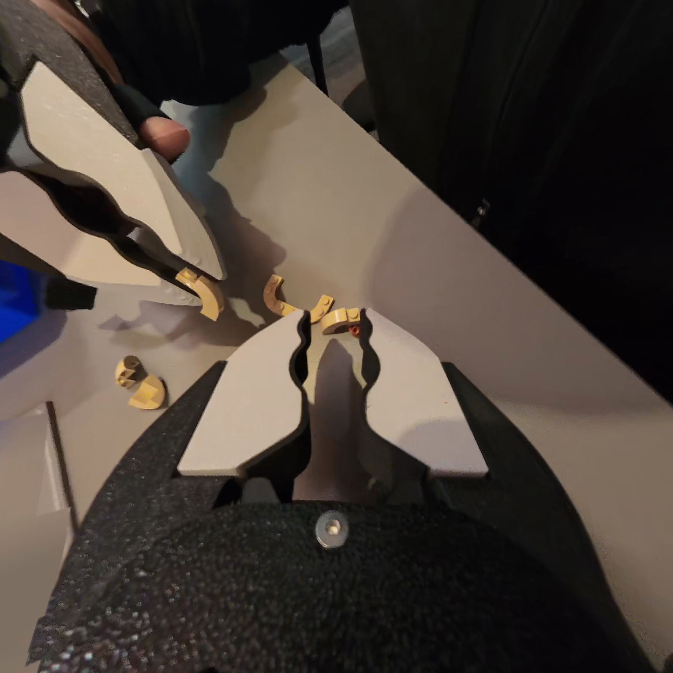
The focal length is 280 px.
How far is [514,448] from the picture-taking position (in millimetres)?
67

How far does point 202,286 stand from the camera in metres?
0.130

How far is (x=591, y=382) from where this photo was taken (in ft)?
0.474

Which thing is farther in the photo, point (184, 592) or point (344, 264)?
point (344, 264)

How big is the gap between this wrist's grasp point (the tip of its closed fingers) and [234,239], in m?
0.121

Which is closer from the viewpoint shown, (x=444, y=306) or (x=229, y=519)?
(x=229, y=519)

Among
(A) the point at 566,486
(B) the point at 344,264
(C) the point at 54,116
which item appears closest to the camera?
(C) the point at 54,116

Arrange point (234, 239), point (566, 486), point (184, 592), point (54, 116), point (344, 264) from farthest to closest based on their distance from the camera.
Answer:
1. point (234, 239)
2. point (344, 264)
3. point (566, 486)
4. point (54, 116)
5. point (184, 592)

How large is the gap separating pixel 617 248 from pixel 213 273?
186mm

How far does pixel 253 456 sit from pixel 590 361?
17.4cm

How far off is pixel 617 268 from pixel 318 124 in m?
0.233

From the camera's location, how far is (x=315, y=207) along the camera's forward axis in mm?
211

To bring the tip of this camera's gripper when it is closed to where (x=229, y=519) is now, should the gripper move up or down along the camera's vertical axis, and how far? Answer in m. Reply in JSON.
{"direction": "down", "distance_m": 0.043}

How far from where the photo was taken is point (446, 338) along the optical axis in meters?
0.164

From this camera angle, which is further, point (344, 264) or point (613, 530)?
point (344, 264)

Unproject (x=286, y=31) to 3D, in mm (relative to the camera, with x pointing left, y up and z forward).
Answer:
(46, 278, 257)

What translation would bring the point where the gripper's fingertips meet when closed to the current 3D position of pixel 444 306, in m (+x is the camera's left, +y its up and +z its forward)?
(-0.066, 0.007, 0.027)

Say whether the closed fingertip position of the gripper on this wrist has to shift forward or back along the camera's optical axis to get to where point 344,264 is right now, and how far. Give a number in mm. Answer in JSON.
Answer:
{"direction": "forward", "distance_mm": 48}

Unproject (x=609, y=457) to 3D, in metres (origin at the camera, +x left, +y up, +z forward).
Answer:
(-0.129, -0.057, 0.133)

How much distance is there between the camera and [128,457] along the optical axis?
64 mm

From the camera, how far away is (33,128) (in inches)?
4.16

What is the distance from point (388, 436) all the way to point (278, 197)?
0.208 m

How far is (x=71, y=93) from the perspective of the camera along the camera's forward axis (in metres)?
0.104

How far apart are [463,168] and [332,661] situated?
231 mm

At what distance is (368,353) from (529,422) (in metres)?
0.104

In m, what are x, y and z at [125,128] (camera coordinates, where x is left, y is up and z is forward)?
(0.080, 0.079, 0.108)

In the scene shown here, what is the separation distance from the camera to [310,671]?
0.036 meters
